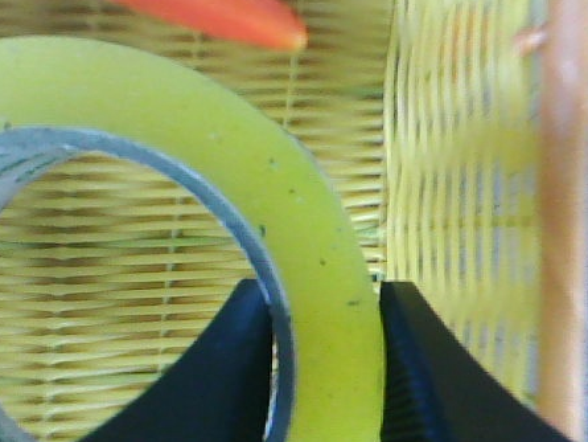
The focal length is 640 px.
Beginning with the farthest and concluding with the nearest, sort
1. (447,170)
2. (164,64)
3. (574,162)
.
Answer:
(447,170), (574,162), (164,64)

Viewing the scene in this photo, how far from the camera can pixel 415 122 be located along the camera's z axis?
0.19 meters

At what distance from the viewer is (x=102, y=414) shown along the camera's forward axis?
213mm

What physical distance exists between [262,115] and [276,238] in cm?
1.8

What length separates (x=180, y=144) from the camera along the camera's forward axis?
0.10 meters

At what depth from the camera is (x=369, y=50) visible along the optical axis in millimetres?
207

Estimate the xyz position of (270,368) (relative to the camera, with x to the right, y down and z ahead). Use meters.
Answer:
(-0.004, 0.023, 0.106)

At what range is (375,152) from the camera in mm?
209

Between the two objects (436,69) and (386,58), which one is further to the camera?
(386,58)

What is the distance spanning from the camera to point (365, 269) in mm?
99

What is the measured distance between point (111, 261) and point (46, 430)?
2.17 inches

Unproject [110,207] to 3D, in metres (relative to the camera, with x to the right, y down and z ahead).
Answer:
(-0.058, -0.005, 0.209)

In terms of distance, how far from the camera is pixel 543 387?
15.5cm

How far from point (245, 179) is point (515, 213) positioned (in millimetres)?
88

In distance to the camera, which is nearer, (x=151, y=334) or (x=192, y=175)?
(x=192, y=175)

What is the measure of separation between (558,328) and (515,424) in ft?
0.29

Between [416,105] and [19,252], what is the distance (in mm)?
131

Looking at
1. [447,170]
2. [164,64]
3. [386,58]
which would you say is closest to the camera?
[164,64]

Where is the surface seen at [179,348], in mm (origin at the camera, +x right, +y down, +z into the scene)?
(-36, 40, 213)

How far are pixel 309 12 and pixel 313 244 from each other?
131mm

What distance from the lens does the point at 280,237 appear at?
97 millimetres

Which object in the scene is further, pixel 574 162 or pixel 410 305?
pixel 574 162

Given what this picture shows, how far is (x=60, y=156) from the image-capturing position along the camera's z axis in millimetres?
121
